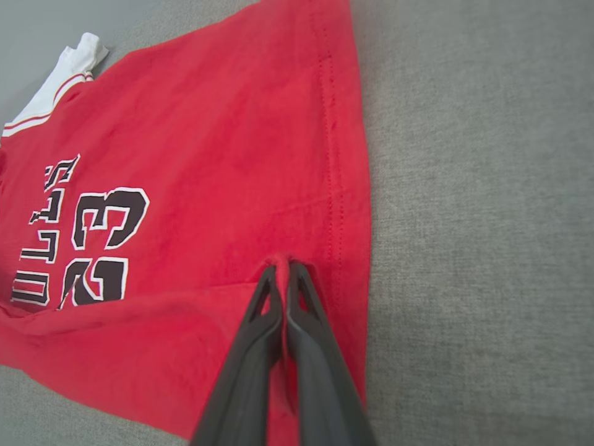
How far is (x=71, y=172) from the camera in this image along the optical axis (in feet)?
0.719

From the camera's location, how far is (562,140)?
4.39 inches

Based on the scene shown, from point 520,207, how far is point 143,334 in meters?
0.173

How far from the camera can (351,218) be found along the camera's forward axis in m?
0.127

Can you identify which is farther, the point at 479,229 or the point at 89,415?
the point at 89,415

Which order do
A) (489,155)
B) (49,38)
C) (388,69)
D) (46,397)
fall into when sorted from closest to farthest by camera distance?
1. (489,155)
2. (388,69)
3. (46,397)
4. (49,38)

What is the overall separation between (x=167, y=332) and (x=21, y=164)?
0.838 ft

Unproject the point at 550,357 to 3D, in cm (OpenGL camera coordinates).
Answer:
(7.8, -4.1, -9.2)

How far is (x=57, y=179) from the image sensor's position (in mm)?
226

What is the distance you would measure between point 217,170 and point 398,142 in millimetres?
90

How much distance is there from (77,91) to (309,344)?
11.63 inches

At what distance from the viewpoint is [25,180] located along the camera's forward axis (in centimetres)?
25.8

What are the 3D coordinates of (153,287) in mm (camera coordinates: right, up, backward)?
(-76, -34, -156)

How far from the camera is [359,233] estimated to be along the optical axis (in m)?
0.125

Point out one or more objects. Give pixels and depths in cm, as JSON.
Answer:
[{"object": "fabric", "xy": [182, 155], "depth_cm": 17.6}]

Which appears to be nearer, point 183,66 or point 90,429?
point 90,429

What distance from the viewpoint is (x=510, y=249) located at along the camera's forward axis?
106mm

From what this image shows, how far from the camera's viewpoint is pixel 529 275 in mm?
101
